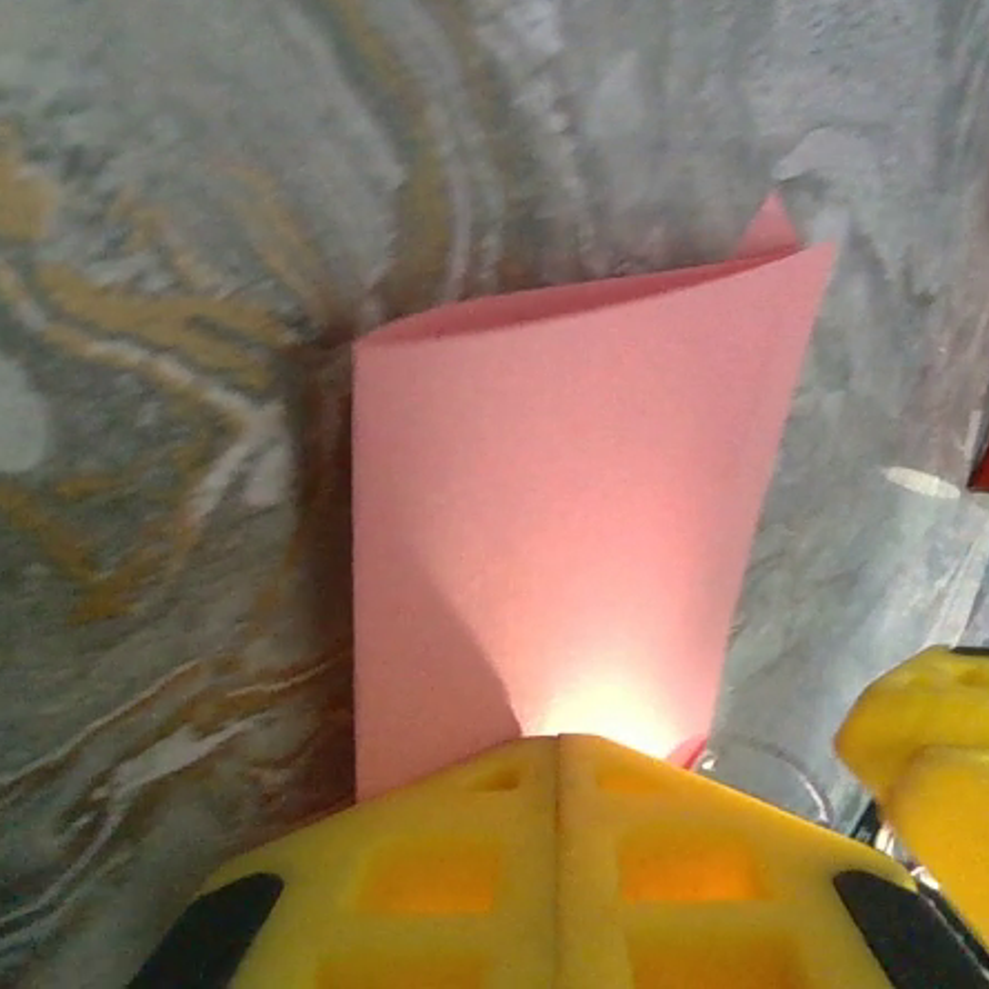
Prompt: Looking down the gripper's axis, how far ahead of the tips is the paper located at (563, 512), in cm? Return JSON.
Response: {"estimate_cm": 1.6}

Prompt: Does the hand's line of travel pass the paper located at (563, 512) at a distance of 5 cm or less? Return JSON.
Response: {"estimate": true}

